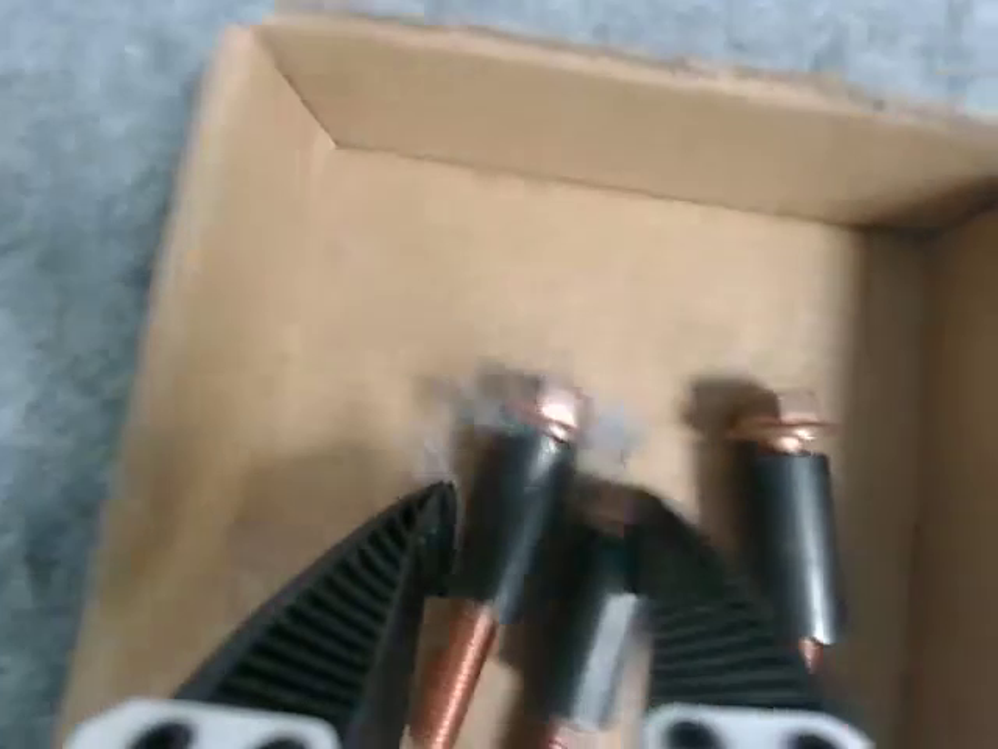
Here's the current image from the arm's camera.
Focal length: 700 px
<question>The short dark metal sleeve at <788, 514> stays where it is. Does the copper bolt at <442, 713> need to be moved left or right to reach it?</question>
<answer>Right.</answer>
<question>For the cardboard box at <414, 203> to end up at the short dark metal sleeve at <788, 514>, does it shift right or left?</question>
<answer>Right.</answer>
